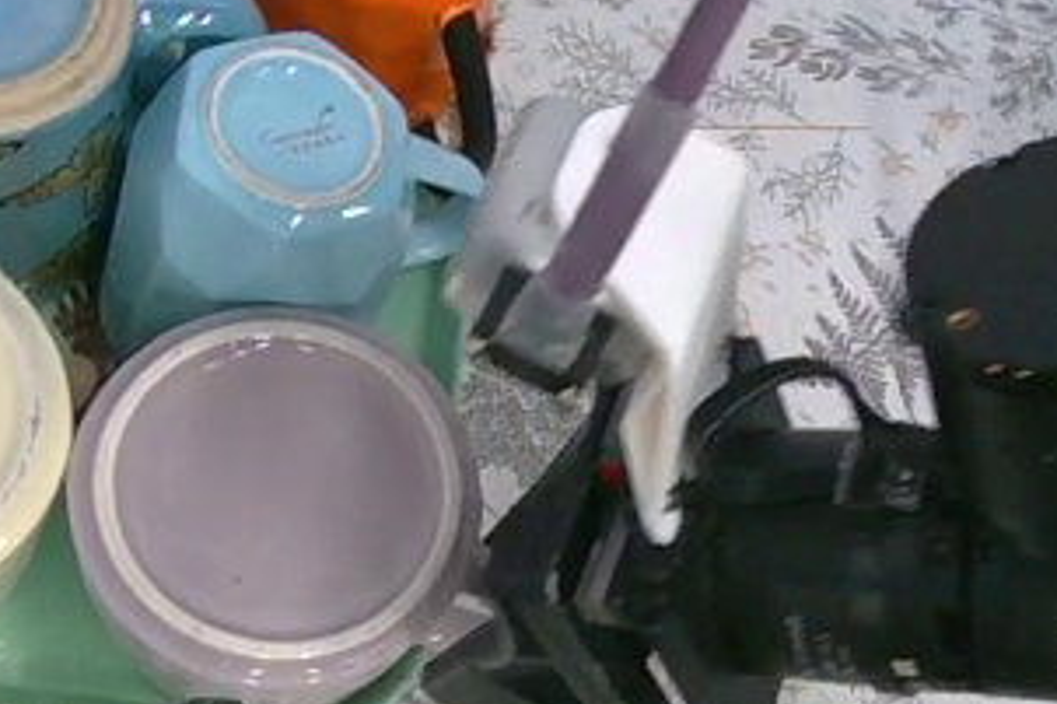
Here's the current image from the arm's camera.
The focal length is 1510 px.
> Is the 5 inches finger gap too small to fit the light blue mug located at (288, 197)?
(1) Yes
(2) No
2
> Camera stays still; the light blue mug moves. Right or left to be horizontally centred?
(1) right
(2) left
1
